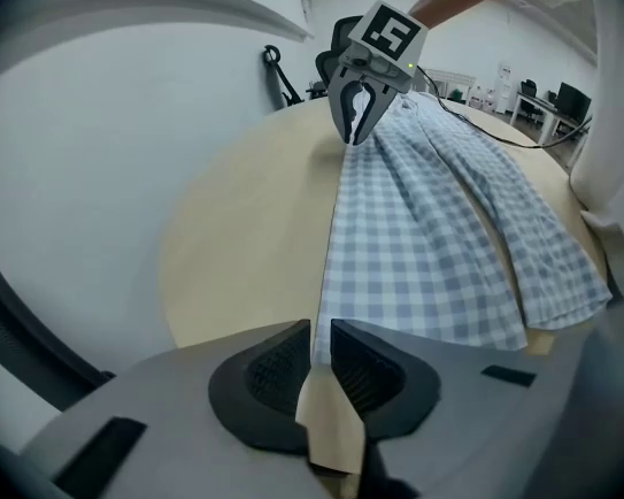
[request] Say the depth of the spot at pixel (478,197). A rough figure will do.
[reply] About 6 inches.
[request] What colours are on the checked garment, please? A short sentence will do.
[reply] The garment is checked in blue-grey and white.
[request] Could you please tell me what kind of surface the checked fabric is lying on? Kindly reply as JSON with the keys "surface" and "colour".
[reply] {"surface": "table", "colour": "tan"}
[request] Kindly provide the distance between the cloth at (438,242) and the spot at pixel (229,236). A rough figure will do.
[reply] Around 9 inches.
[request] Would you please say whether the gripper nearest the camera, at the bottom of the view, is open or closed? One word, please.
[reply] Open
